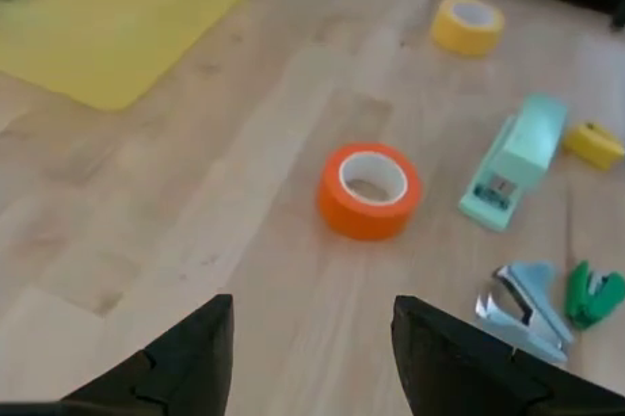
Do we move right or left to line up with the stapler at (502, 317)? right
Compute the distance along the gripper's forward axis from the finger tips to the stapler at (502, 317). 3.8 inches
